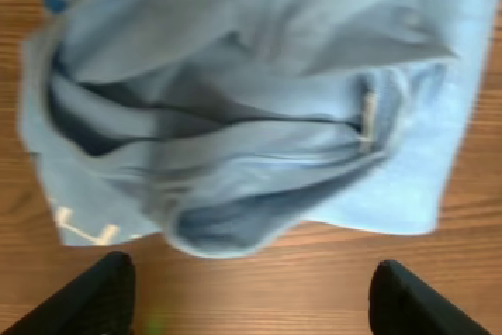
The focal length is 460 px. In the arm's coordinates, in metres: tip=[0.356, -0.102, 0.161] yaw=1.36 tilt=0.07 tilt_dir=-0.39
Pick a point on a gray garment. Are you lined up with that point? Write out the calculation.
Gray garment: pixel (252, 66)
Going straight down, the gripper lands at: (258, 51)
Error right in the image ≈ -0.003 m
Error up in the image ≈ -0.011 m
Image right, in the arm's axes = (cos(yaw), sin(yaw)) = (cos(1.36), sin(1.36)) = (0.209, 0.978)
Image up, in the arm's axes = (-sin(yaw), cos(yaw)) = (-0.978, 0.209)
Move = error right · image right + error up · image up = -0.003 · (0.209, 0.978) + (-0.011) · (-0.978, 0.209) = (0.010, -0.005) m
Target = tip + move = (0.356, -0.102) + (0.010, -0.005) = (0.366, -0.107) m
Distance to move = √(0.010² + (-0.005)²) = 0.011 m
Lined up (within 0.02 m)? 0.011 < 0.02, so yes
